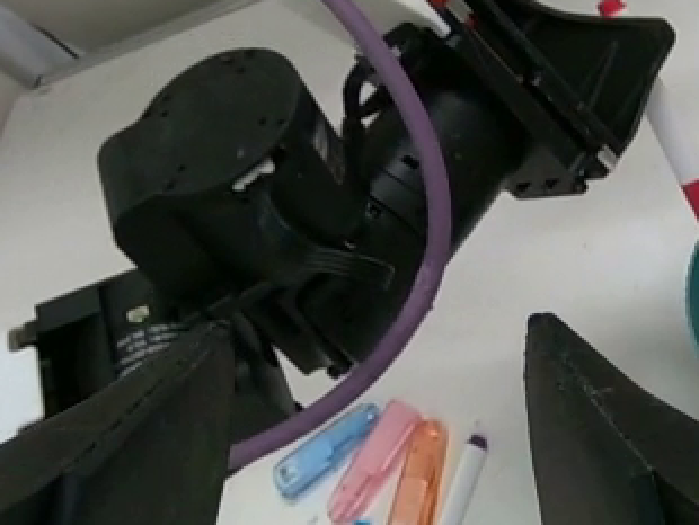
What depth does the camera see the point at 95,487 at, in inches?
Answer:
3.4in
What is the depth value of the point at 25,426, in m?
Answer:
0.304m
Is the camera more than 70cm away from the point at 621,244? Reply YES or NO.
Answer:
NO
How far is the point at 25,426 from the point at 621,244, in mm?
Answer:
371mm
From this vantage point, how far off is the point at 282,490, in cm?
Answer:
59.3cm
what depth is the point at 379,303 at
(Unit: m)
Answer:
0.304m
